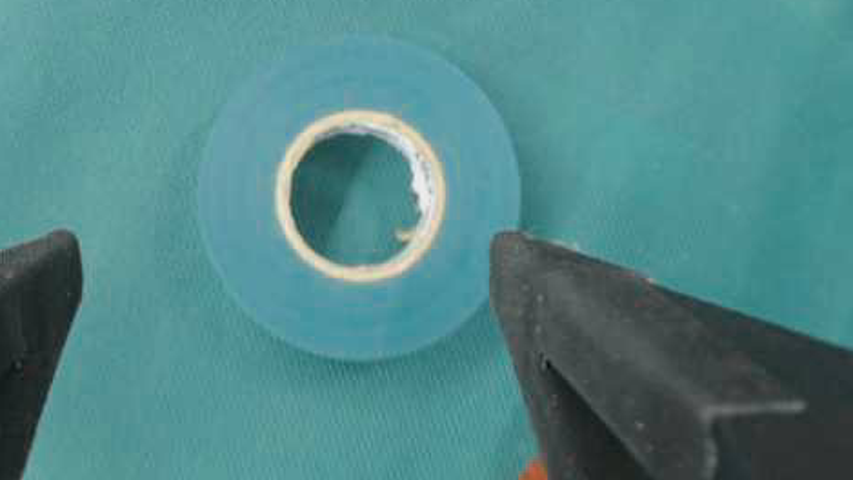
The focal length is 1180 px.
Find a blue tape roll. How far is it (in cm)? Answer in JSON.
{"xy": [333, 317], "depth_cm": 24.8}
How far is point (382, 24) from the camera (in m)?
0.265
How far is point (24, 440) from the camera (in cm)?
13.1
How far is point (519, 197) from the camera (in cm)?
25.1
